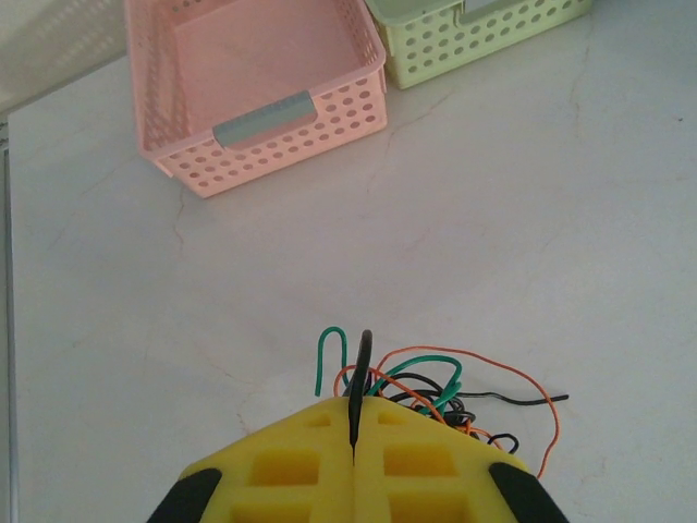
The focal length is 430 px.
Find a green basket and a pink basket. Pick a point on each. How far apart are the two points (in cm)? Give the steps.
Green basket: at (431, 37), depth ≈ 35.4 cm
Pink basket: at (251, 87), depth ≈ 44.9 cm
Gap in the image plane ≈ 17.2 cm
Depth gap = 44.9 - 35.4 = 9.5 cm
Total distance = sqrt(gap in the image plane^2 + depth gap^2) = sqrt(17.2^2 + 9.5^2) = 19.6 cm
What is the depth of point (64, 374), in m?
0.37
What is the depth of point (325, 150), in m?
0.39
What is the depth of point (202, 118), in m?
0.45
